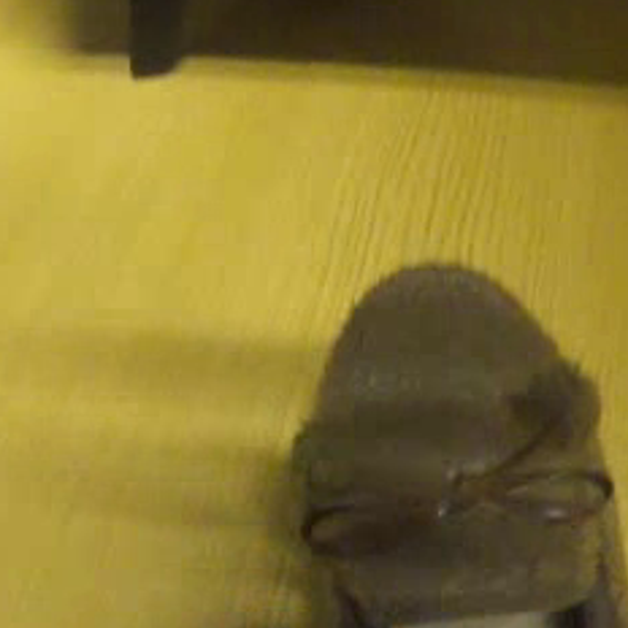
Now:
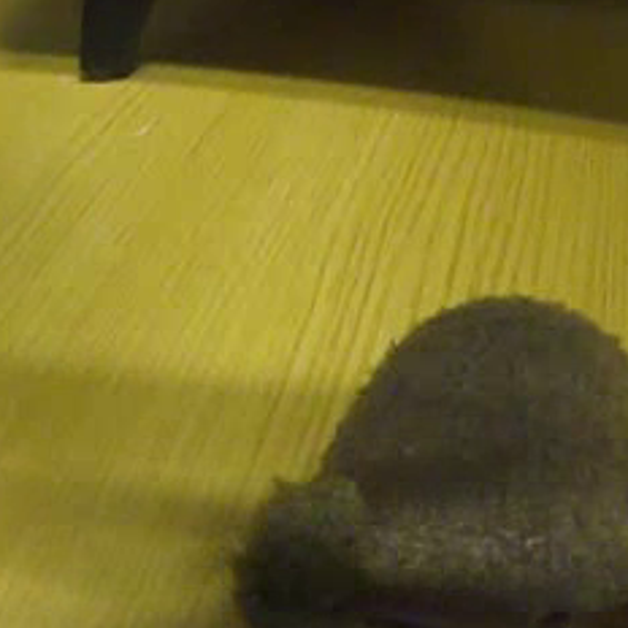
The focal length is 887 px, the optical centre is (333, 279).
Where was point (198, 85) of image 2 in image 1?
[227, 74]
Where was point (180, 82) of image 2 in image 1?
[212, 73]
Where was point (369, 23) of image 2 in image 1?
[360, 7]
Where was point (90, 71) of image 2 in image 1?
[140, 70]
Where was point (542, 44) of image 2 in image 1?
[505, 17]
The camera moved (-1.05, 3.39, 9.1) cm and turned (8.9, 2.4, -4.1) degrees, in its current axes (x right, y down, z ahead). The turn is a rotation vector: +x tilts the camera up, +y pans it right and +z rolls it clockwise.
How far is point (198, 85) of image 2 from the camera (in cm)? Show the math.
Same point in image 1: (227, 74)
Lens distortion: too large to triangulate
Depth by eye ~ 31.5 cm
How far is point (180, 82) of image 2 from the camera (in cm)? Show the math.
Same point in image 1: (212, 73)
Lens distortion: too large to triangulate
Depth by eye ~ 31.6 cm
